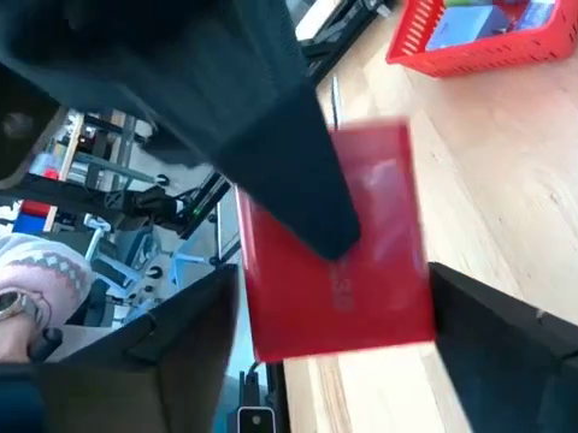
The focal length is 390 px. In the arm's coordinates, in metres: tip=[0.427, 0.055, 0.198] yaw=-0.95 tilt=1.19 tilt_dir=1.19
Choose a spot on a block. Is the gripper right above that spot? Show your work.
Block: at (354, 303)
Where the gripper would land: (336, 280)
Error right in the image ≈ 0.014 m
Error up in the image ≈ -0.011 m
Image right, in the arm's axes = (cos(yaw), sin(yaw)) = (cos(-0.95), sin(-0.95)) = (0.582, -0.813)
Image up, in the arm's axes = (-sin(yaw), cos(yaw)) = (0.813, 0.582)
Move = error right · image right + error up · image up = 0.014 · (0.582, -0.813) + (-0.011) · (0.813, 0.582) = (-0.001, -0.018) m
New position = tip + move = (0.427, 0.055) + (-0.001, -0.018) = (0.426, 0.037) m
Length of the move = √((-0.001)² + (-0.018)²) = 0.018 m
Lined up (within 0.02 m)? 0.018 < 0.02, so yes
